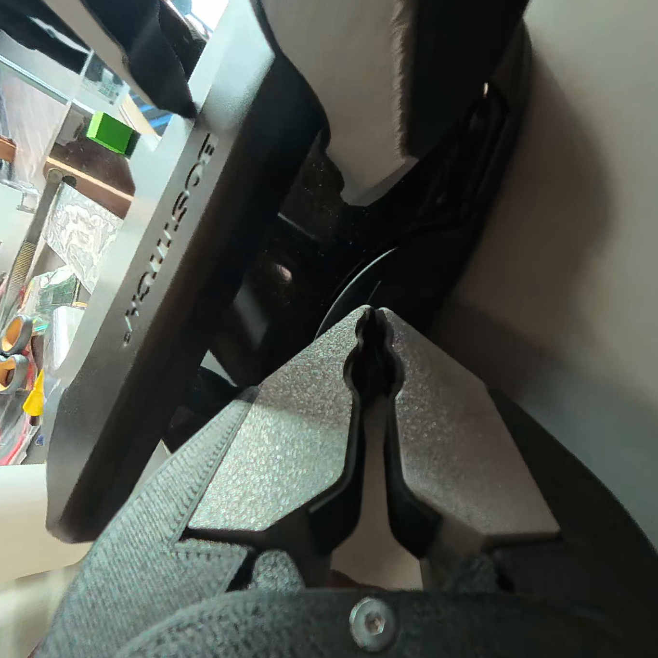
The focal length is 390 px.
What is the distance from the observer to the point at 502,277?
0.472 ft

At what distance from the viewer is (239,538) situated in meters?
0.06

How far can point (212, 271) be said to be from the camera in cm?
10.4

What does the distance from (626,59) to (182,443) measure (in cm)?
21.5

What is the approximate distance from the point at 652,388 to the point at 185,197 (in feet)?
0.48

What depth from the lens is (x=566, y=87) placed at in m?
0.14

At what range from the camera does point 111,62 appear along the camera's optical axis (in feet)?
0.37

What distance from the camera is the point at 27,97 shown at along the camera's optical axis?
491.8cm

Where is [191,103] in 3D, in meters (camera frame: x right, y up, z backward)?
(-0.042, 0.071, -0.135)

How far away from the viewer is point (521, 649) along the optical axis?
42 mm

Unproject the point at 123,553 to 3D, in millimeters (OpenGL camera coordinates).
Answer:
(-32, -36, -64)

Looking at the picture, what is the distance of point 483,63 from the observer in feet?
0.17

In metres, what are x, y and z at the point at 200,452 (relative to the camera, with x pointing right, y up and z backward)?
(-0.025, -0.025, -0.081)

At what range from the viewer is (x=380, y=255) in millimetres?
151
